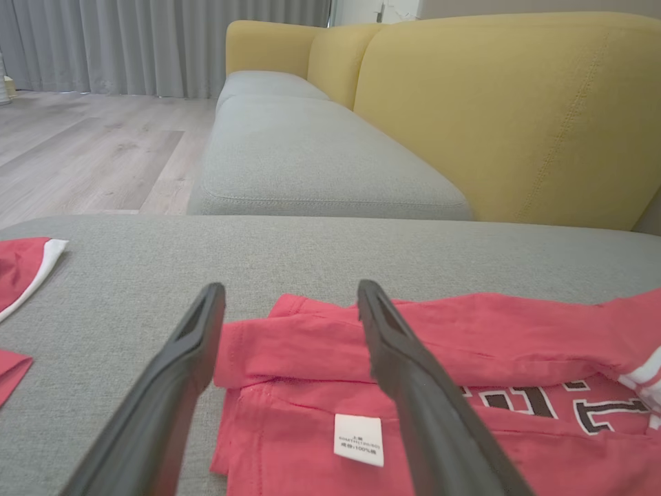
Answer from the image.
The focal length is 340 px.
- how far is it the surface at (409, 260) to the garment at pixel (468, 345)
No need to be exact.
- 138 millimeters
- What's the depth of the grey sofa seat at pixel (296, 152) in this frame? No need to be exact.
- 727 millimeters
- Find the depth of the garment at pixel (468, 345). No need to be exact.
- 244 millimeters
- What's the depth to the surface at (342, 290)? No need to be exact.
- 309 millimeters
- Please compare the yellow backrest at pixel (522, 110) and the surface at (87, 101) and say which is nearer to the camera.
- the yellow backrest at pixel (522, 110)
